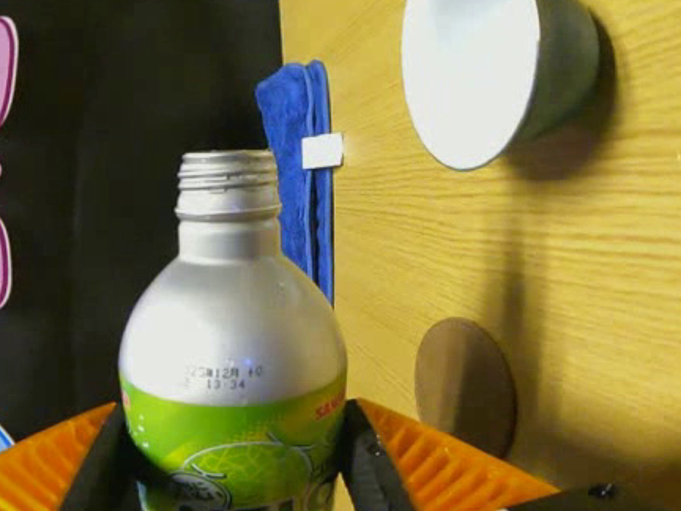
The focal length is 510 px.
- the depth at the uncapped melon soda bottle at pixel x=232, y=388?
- 0.102 m
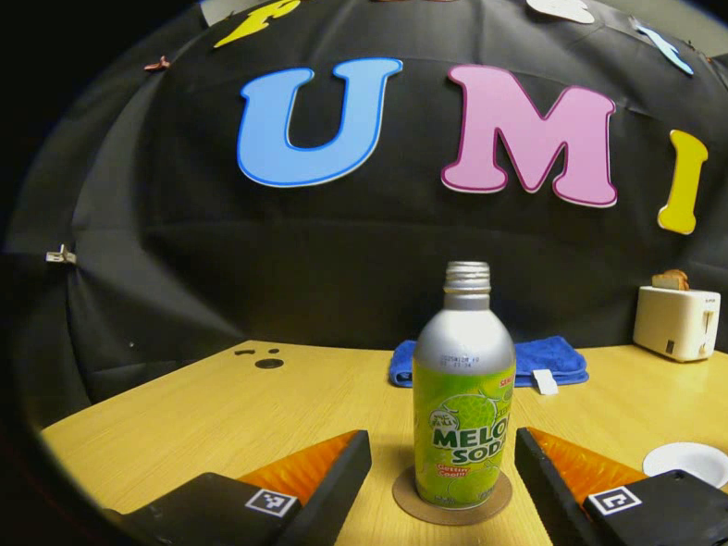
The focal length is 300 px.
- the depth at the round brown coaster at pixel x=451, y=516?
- 0.127 m
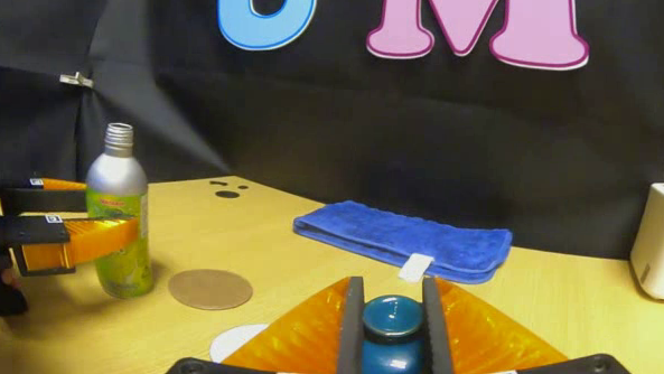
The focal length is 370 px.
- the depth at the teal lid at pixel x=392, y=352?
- 0.109 m
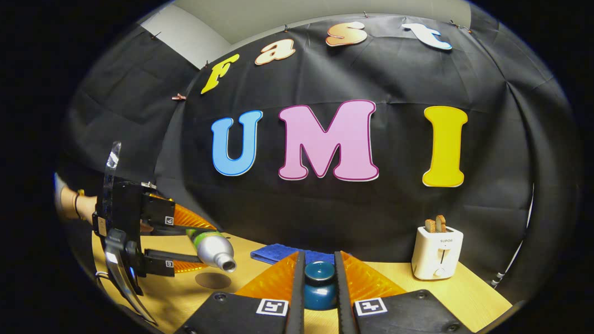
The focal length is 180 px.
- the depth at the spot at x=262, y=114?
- 0.801 m
